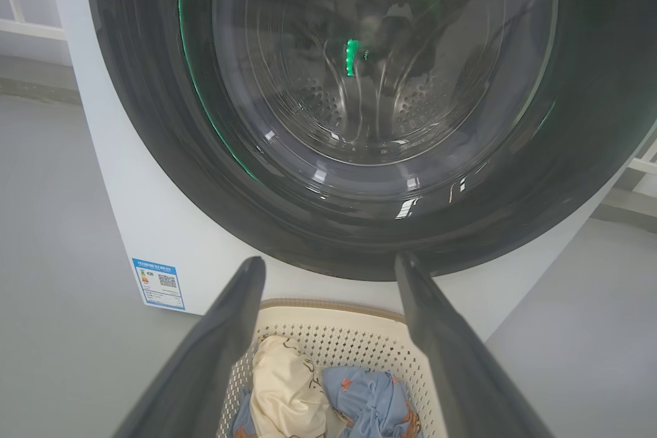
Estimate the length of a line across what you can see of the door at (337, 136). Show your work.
Actual size ≈ 46.5 cm
Edge pixels: (140, 136), (642, 136)
Size in pixels = 642 - 140 = 502 px
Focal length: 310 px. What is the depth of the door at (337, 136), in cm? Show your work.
Depth = focal length · actual size / size in pixels = 310 · 46.5 / 502 = 28.7 cm
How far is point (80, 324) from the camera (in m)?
0.495
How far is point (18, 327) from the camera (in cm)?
46.7
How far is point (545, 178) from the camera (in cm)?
29.3
